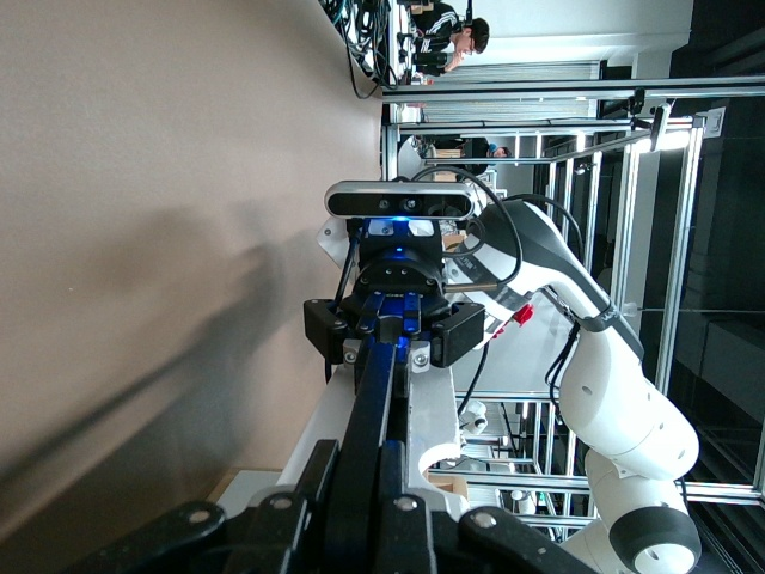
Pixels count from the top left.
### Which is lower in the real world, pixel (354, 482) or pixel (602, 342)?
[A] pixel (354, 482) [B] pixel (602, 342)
A

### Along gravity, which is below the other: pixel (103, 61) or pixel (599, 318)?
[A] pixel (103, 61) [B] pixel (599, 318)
A

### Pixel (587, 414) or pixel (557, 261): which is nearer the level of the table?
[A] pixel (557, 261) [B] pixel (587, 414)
A

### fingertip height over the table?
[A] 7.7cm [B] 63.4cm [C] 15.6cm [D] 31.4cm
C

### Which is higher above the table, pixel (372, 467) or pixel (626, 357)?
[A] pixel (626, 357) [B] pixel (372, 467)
A

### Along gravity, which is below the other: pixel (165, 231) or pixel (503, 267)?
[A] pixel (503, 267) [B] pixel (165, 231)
B

